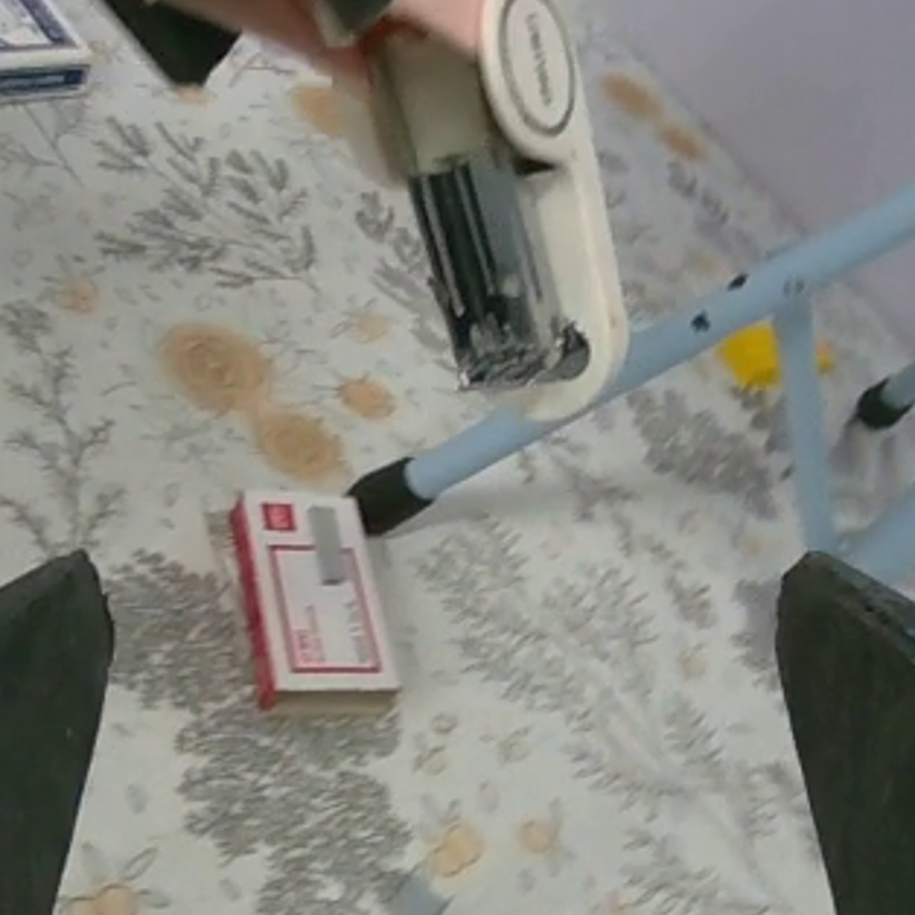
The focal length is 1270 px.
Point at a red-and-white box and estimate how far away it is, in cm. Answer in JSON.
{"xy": [316, 616], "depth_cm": 35.8}
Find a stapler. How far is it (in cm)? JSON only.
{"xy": [461, 65], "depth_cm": 16.7}
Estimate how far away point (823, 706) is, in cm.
12.9
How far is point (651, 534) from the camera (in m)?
0.463
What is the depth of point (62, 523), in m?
0.363
